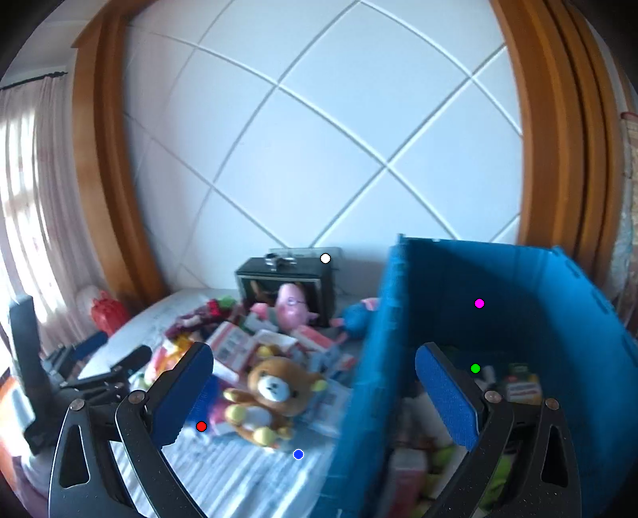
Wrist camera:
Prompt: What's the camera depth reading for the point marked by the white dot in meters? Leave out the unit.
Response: 0.723

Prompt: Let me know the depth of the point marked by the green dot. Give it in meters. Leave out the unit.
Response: 0.469

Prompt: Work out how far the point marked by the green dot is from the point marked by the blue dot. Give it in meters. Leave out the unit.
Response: 0.445

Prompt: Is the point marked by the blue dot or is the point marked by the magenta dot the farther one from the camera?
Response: point marked by the magenta dot

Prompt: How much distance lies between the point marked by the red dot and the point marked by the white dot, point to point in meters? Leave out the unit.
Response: 0.551

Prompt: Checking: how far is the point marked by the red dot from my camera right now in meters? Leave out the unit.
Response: 0.382

